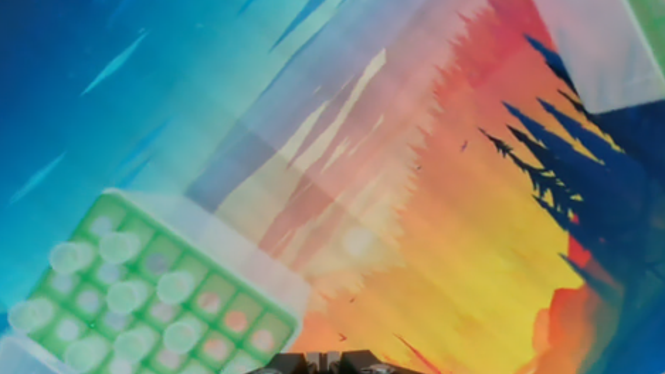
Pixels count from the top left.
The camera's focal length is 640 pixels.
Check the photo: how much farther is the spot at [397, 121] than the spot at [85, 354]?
roughly 12.8 cm
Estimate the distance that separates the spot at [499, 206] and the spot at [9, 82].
roughly 36.5 cm
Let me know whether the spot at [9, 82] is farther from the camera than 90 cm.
no
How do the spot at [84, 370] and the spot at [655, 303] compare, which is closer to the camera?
the spot at [84, 370]
